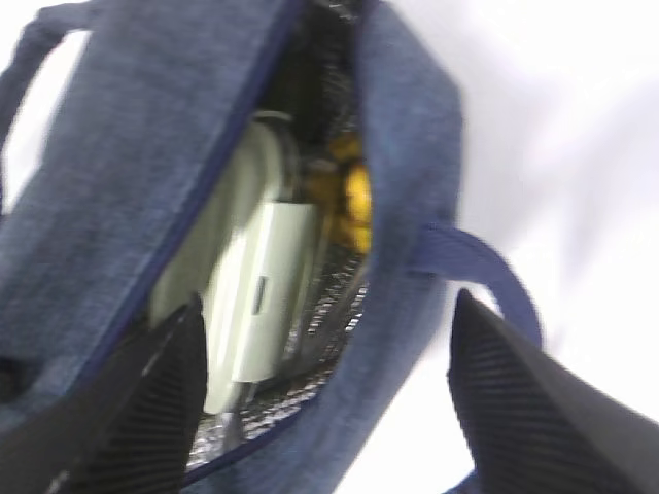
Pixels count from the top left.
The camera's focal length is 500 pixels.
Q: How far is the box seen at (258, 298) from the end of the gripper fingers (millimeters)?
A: Something like 110 mm.
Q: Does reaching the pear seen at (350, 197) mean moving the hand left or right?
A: Easy: right.
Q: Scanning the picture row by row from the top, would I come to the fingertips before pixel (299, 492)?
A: Yes.
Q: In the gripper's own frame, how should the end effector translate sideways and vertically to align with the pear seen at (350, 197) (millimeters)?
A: It's 15 mm right and 21 mm down in the gripper's frame.
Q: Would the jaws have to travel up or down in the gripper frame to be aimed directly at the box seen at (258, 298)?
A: To aim directly at the box seen at (258, 298), the end effector must shift, in its own frame, down.
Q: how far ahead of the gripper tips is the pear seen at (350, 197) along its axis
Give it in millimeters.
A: 147 mm or so.
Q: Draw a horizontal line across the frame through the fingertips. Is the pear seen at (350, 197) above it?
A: Yes.
